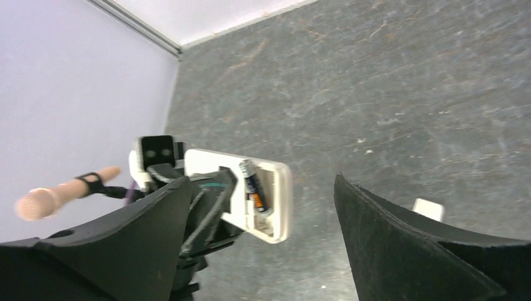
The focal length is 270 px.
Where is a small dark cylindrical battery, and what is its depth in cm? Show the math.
Position in the image: (253, 184)
Edge pixels: (244, 160), (266, 215)
Size in pixels = sqrt((266 - 244)**2 + (215 - 160)**2) = 59 px
Physical size ~ 4.1 cm
Distance from the camera = focal length * physical size / size in pixels = 270 * 4.1 / 59 = 18.8 cm
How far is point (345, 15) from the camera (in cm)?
54.9
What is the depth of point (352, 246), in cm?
12.0
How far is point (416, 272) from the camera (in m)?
0.07
